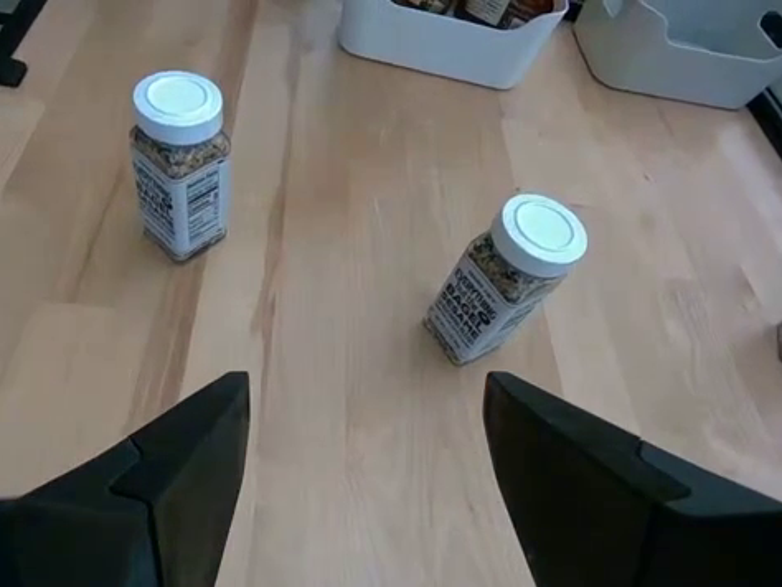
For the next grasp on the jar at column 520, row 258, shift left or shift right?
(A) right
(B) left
(A) right
